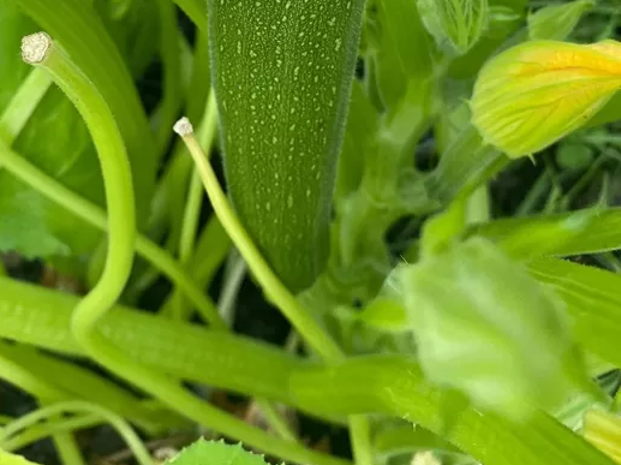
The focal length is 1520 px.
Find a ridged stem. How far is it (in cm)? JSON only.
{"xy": [112, 180], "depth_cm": 44.6}
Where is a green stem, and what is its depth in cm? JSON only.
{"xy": [280, 294], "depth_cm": 51.2}
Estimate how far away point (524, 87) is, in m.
0.461
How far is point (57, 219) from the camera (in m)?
0.585
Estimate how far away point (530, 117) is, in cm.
46.9
